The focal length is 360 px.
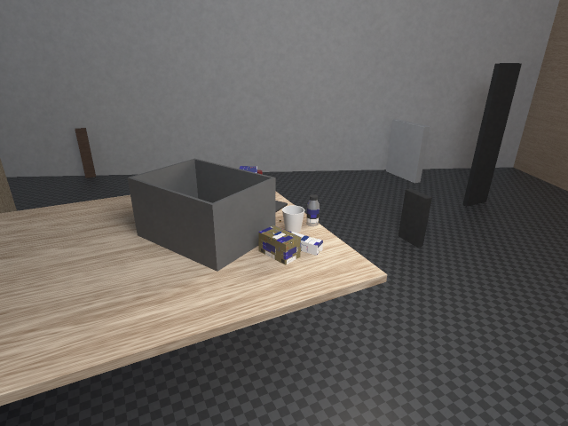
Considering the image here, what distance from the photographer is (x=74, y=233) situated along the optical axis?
132.5 centimetres

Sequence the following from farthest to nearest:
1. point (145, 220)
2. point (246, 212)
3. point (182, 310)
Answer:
point (145, 220) > point (246, 212) > point (182, 310)

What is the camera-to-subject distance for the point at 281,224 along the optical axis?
1418 millimetres

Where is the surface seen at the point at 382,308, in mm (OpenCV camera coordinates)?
(573, 553, 2111)

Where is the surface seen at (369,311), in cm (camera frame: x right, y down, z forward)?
(48.9, 56.5, 208.1)

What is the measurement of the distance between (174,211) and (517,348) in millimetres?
1810

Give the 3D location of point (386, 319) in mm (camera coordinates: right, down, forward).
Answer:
(568, 593, 2021)

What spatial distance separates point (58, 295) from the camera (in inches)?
39.07

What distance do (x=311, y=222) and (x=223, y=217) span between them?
43.1 centimetres

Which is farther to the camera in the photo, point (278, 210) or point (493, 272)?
point (493, 272)

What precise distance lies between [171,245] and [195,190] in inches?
13.48

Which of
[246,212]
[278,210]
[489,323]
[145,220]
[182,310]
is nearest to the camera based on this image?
[182,310]

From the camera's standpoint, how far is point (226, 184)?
1.382 meters

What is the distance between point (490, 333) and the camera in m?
1.934

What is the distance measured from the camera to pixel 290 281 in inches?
41.94

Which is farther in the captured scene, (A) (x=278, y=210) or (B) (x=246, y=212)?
(A) (x=278, y=210)

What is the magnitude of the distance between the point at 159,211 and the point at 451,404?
4.670ft

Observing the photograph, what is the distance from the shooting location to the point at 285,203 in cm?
158.6

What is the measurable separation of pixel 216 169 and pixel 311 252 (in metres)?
0.494

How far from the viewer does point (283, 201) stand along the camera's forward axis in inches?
64.03

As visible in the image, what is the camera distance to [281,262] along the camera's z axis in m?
1.154

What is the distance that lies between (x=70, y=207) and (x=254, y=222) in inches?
34.54

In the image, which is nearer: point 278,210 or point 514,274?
point 278,210
